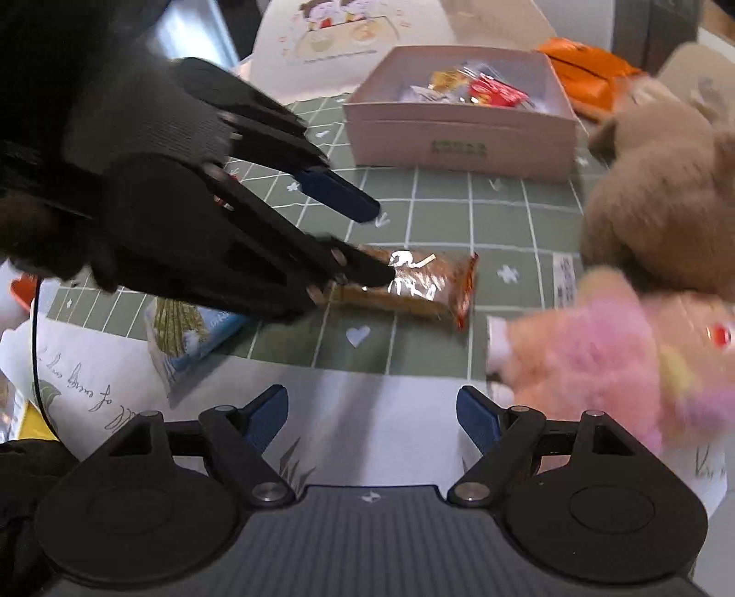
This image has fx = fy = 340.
> Is it the case that the orange bag at (588, 69) is closer to the camera than the printed food cover at (349, 42)? (yes/no)
yes
> What's the z-distance of the point at (412, 61) from the camera (cm)? Number only.
35.5
> Check which of the point at (351, 112) and the blue snack bag at (197, 335) is farther from the camera.
point at (351, 112)
> Depth to the pack at (413, 287), please. Report lengths in cm. Number only.
20.3
> Does the point at (418, 96) or the point at (391, 570) sit farther from the camera?
point at (418, 96)
> the depth at the point at (579, 175) (cm)? Number only.
26.1
> If I'm looking through this camera, how far away is the point at (623, 158) (cm)? Number only.
18.1
